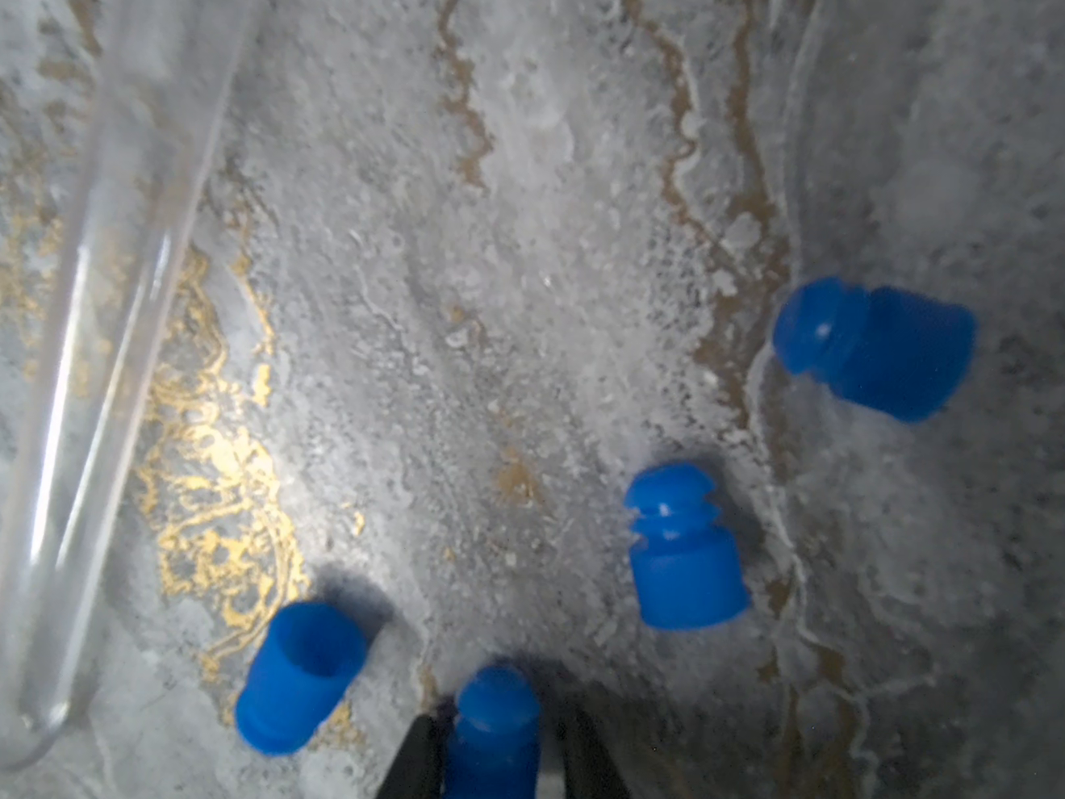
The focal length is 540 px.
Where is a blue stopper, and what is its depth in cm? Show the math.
Location: (490, 755)
Endpoints: (446, 751), (540, 758)
Apparent size = √((540 − 446)² + (758 − 751)²) = 94 px
True size ≈ 1.5 cm
Depth = focal length × true size / apparent size = 540 × 1.5 / 94 = 8.6 cm
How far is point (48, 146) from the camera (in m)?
0.084
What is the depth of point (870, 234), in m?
0.080
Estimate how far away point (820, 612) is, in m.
0.090
